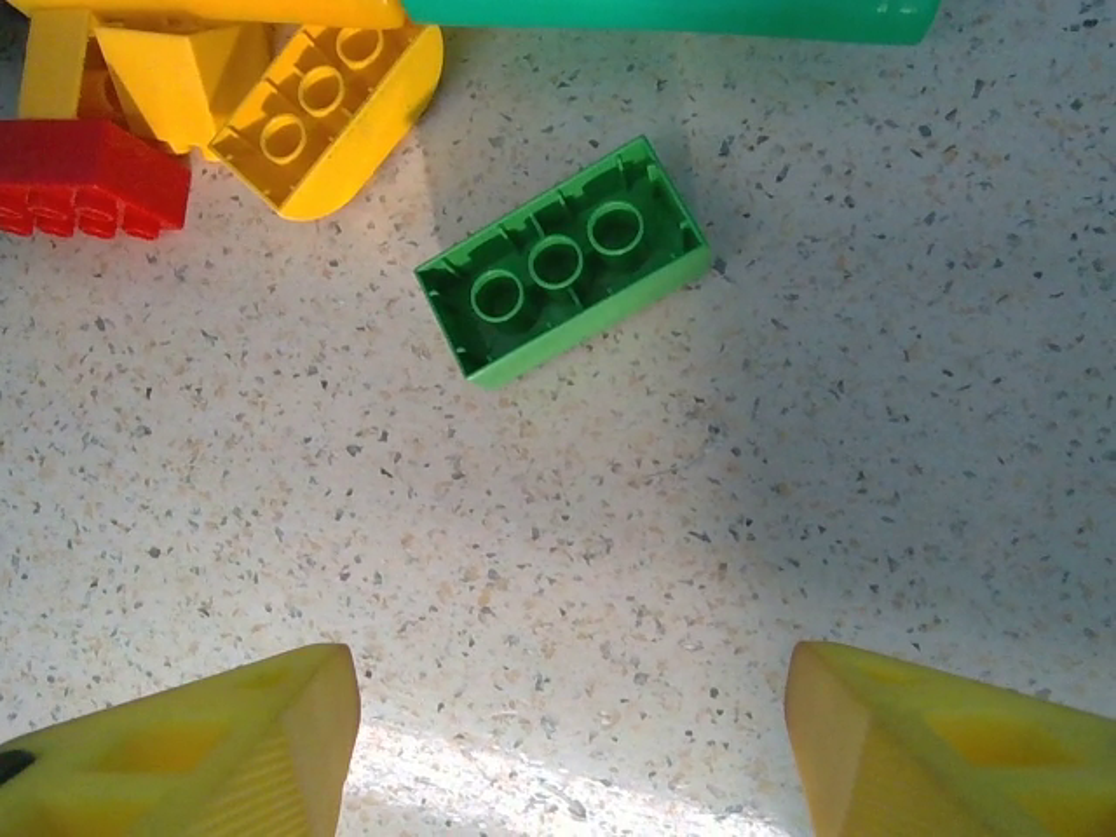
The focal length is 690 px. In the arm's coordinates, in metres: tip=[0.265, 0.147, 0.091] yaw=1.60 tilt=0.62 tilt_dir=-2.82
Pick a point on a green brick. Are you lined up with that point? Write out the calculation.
Green brick: at (562, 260)
Where the gripper would land if lowered straight down: (634, 604)
Offset right in the picture ≈ -0.014 m
Offset up in the picture ≈ 0.083 m
Picture right, in the arm's axes = (cos(yaw), sin(yaw)) = (cos(1.60), sin(1.60)) = (-0.029, 1.000)
Picture up, in the arm's axes = (-sin(yaw), cos(yaw)) = (-1.000, -0.029)
Move = offset right * picture right + offset up * picture up = -0.014 * (-0.029, 1.000) + 0.083 * (-1.000, -0.029) = (-0.083, -0.016) m
Goal = tip + move = (0.265, 0.147) + (-0.083, -0.016) = (0.182, 0.131) m
Length of the move = sqrt((-0.083)^2 + (-0.016)^2) = 0.085 m
Lined up (within 0.02 m)? 0.085 >= 0.02, so no
